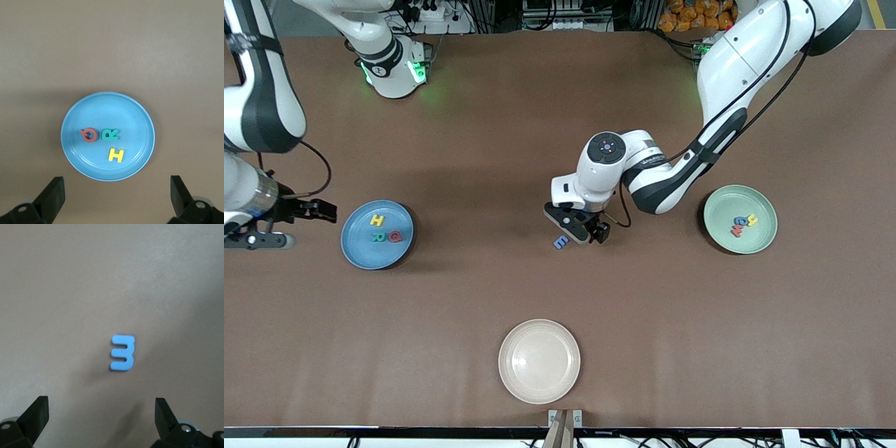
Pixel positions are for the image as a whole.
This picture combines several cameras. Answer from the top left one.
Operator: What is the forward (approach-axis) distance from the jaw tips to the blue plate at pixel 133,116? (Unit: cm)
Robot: 22.8 centimeters
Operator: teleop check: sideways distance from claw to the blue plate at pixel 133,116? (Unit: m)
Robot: right: 0.021 meters
